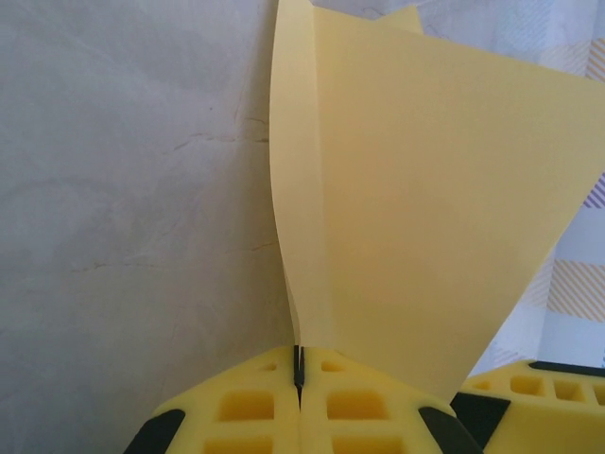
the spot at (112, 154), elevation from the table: 0 cm
